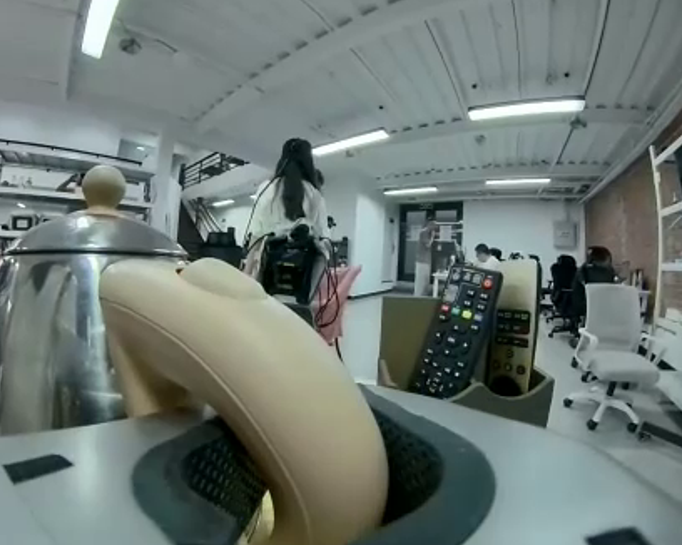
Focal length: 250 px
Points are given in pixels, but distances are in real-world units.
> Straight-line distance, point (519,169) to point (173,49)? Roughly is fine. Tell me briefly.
Roughly 19 feet.
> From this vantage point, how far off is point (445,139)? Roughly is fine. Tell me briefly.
The depth is 12 feet.
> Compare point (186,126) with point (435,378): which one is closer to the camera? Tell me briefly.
Point (435,378), by the look of it.
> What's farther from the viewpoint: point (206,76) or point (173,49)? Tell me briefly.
It's point (206,76).
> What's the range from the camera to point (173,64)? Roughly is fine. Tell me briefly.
The depth is 6 feet.
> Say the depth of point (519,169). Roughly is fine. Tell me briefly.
14 feet or so.
